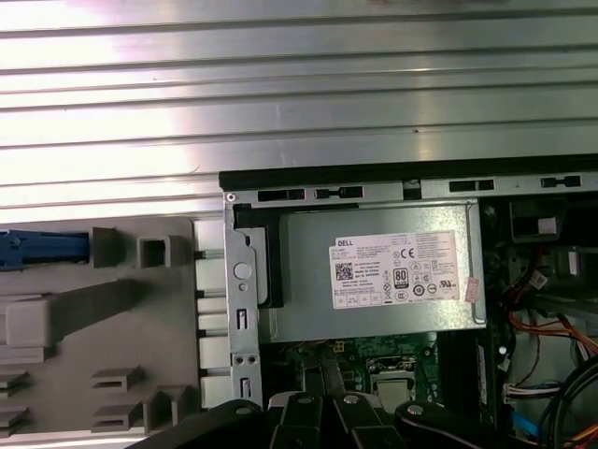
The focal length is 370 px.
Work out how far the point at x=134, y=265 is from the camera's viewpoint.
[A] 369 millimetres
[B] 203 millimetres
[A]
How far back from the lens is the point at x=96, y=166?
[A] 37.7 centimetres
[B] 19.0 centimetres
[A]
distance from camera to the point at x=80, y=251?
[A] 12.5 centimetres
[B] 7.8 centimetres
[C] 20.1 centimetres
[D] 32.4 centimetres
[D]
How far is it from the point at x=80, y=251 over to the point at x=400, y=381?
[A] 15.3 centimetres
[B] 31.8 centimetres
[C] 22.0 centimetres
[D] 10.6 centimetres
[B]
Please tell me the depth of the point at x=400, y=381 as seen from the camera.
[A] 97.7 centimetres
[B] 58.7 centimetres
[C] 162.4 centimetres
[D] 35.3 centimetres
[D]
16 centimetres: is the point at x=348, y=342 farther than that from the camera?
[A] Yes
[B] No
[A]
